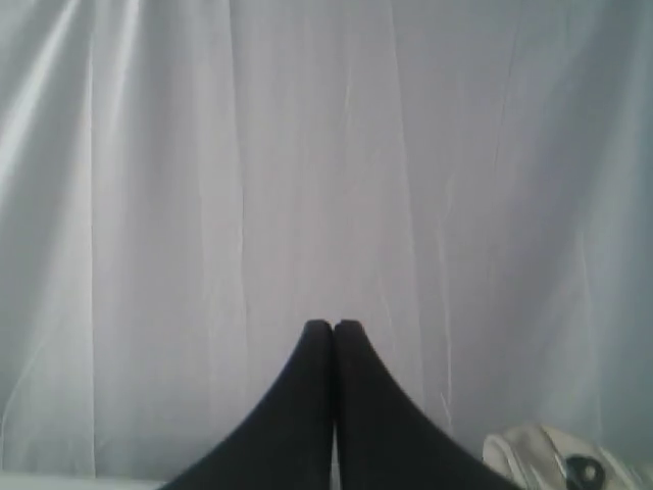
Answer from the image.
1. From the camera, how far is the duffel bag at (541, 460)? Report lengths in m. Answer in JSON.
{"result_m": 0.414}
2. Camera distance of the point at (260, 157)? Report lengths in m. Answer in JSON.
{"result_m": 0.647}
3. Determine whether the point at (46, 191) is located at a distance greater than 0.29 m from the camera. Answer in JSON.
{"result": true}
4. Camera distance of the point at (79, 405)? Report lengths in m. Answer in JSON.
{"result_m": 0.671}
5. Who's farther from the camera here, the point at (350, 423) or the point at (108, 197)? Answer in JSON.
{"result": "point at (108, 197)"}
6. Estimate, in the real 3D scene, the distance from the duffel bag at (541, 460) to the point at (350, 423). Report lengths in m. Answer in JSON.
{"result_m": 0.410}
